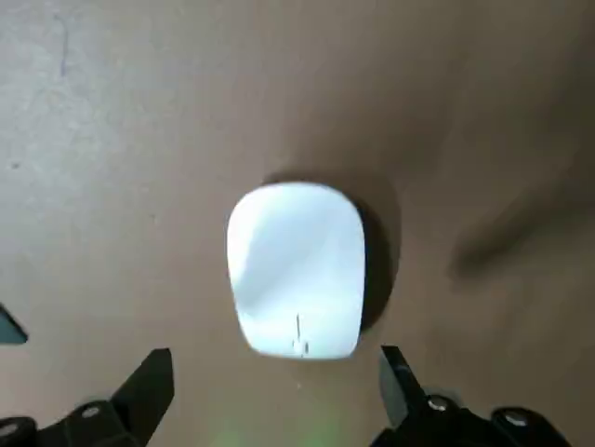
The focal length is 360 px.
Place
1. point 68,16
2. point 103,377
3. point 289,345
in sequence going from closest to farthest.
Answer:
point 68,16 < point 289,345 < point 103,377

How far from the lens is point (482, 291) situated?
0.574 feet

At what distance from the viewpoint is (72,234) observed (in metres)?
0.17

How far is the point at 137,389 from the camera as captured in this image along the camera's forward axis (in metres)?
0.11

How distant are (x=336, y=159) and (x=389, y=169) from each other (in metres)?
0.02

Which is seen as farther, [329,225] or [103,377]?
[103,377]

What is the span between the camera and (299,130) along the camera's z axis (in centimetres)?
13.4

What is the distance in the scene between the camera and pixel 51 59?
0.12m

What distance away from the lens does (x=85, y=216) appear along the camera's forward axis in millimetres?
166

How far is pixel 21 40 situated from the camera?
0.12 m

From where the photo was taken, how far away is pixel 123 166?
0.15 metres

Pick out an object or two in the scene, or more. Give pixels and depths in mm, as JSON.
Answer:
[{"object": "mouse", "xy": [297, 269], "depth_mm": 154}]

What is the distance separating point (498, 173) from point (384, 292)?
0.08 metres

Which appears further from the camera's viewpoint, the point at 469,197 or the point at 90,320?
the point at 90,320

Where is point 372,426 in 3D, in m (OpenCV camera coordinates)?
(0.055, 0.150, 0.265)

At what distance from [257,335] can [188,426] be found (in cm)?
16.7

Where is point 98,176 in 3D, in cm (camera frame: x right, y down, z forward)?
(-8.5, -2.1, 15.2)

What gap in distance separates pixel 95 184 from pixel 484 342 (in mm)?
212
